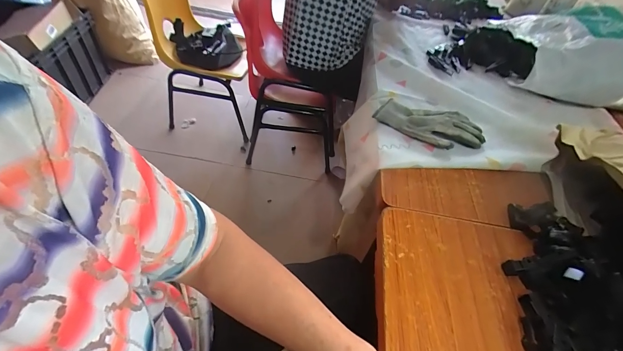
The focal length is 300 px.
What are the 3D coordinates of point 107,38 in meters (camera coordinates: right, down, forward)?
(-0.987, -0.663, 1.457)

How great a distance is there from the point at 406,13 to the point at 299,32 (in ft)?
1.246

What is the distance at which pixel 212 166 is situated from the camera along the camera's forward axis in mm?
1230

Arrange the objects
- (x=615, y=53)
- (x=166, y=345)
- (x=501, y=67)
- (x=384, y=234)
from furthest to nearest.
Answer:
1. (x=501, y=67)
2. (x=615, y=53)
3. (x=384, y=234)
4. (x=166, y=345)

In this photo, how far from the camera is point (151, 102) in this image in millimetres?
1529

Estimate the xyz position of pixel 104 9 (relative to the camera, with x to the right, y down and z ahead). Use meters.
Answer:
(-0.909, -0.730, 1.322)

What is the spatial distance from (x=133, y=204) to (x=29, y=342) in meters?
0.094

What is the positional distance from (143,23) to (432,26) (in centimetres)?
133.0

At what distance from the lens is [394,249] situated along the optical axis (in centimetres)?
43.5

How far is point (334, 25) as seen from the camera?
0.869 m

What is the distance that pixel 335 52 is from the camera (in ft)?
2.970

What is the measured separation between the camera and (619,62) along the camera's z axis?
645mm

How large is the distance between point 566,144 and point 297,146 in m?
0.959

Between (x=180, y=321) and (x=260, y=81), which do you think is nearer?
(x=180, y=321)

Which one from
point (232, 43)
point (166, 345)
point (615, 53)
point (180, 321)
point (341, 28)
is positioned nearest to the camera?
point (166, 345)

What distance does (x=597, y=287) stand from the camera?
0.382 metres

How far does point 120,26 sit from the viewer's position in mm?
1406

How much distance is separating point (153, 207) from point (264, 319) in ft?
0.527

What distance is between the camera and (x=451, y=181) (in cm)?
53.7

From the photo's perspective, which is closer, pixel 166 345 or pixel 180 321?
pixel 166 345

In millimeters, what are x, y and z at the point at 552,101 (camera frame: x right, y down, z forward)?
(579, -178, 721)

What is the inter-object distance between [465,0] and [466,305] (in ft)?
3.563

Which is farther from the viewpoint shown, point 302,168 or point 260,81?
point 302,168
